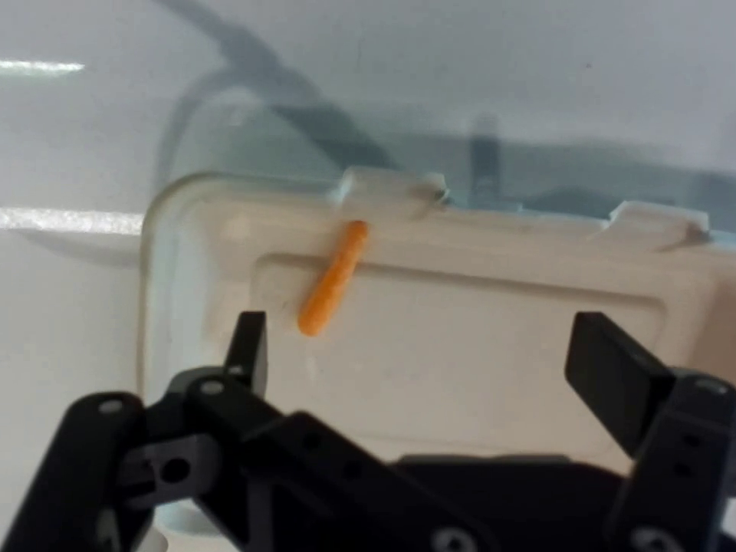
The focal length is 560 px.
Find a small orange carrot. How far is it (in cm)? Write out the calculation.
Position in the image: (321, 305)
Opposite edges: (305, 334), (366, 222)
Size in the image = √((366 − 305)² + (334 − 222)²) = 128 px
True size ≈ 4.7 cm
Distance = focal length × true size ÷ size in the image = 560 × 4.7 ÷ 128 = 20.6 cm
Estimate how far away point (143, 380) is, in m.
0.186
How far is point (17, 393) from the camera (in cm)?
23.3
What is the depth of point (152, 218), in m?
0.167
